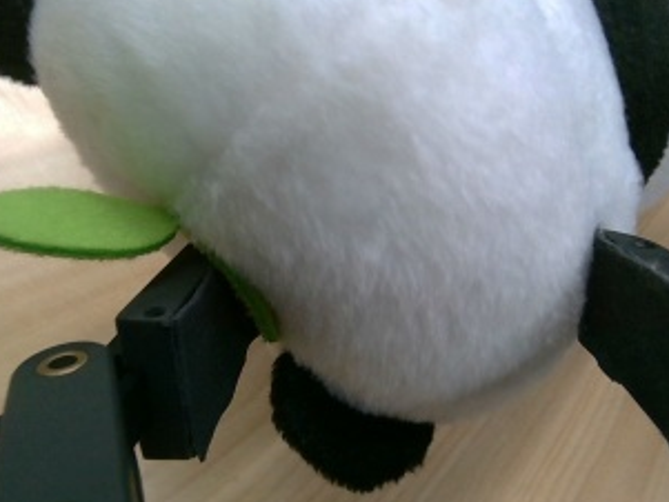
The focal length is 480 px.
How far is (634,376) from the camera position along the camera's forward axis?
0.080 meters

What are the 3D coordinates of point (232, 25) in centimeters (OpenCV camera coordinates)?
(-1.7, -3.8, 8.3)

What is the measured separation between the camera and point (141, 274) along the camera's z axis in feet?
0.645

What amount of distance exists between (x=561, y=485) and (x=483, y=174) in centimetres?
14.6

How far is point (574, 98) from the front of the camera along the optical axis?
3.89 inches

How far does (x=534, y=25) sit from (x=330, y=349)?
0.078 meters

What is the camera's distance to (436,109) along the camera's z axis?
8.5 centimetres

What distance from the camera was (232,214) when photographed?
0.094 meters

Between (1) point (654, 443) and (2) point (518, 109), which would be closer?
(2) point (518, 109)

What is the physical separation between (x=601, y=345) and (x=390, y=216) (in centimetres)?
4.8

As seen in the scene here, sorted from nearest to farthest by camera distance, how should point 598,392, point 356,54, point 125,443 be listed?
point 125,443 → point 356,54 → point 598,392

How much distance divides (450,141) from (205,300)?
1.98 inches

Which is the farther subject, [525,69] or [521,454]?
[521,454]

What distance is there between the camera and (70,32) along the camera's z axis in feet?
0.281

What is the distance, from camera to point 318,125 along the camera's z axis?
85 millimetres

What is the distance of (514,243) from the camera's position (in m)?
0.094

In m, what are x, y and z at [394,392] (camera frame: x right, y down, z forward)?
(0.013, 0.030, 0.103)

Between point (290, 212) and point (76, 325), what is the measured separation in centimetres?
12.4

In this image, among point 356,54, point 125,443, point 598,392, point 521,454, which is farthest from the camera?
point 598,392

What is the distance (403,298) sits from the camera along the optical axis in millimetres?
93

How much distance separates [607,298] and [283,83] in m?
0.071

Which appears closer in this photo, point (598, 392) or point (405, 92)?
point (405, 92)

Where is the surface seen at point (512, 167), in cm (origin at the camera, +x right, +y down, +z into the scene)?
(3.4, -1.6, 9.0)
